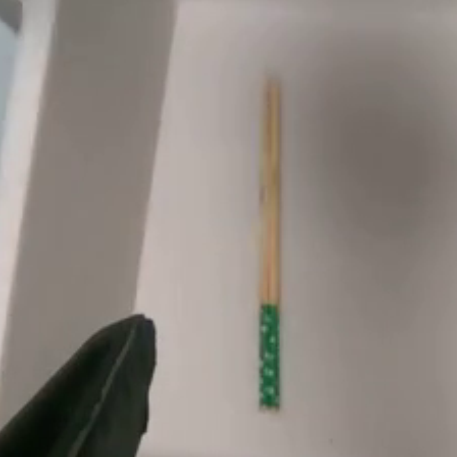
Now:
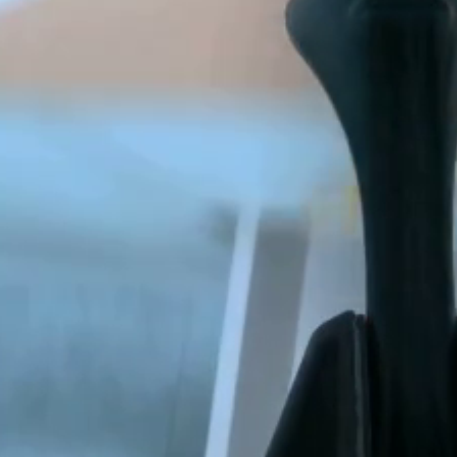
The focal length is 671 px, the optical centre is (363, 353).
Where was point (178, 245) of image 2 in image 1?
out of view
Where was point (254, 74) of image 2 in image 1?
out of view
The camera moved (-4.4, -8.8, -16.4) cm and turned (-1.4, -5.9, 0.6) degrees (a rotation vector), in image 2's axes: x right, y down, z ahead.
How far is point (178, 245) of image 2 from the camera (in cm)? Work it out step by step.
Match in image 1: out of view, so can't triangulate
Depth ≈ 63.0 cm
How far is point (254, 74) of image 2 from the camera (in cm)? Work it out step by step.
Match in image 1: out of view, so can't triangulate
Depth ≈ 24.9 cm
